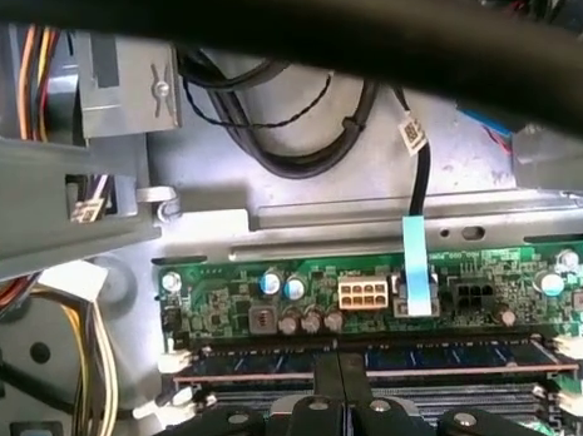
* **camera depth of the ram located at (454, 356) (cm):** 17.7
* **the surface at (240, 211) camera distance (cm):** 21.0
* **the surface at (59, 326) distance to camera (cm):** 23.1
* **farther object (the surface at (67, 98) | the surface at (455, 345)):** surface at (67, 98)
* **which farther the surface at (299, 173) vs the surface at (409, 254):** surface at (299, 173)
* **the surface at (543, 236) depth value (cm):** 19.9
